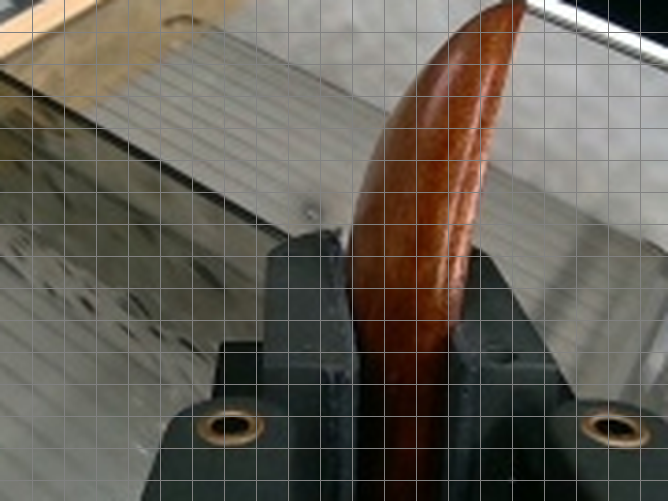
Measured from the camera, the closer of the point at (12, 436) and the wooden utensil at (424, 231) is the wooden utensil at (424, 231).
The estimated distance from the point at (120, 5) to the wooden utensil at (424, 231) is 30 cm.
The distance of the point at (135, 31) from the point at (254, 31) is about 6 cm.
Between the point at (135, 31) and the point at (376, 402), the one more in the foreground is the point at (376, 402).
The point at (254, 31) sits 38 cm from the camera.
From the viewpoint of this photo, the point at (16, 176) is 24 cm away.
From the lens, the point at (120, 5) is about 35 cm away.
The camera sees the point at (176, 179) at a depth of 22 cm.
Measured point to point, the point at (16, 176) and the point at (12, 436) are 8 cm apart.
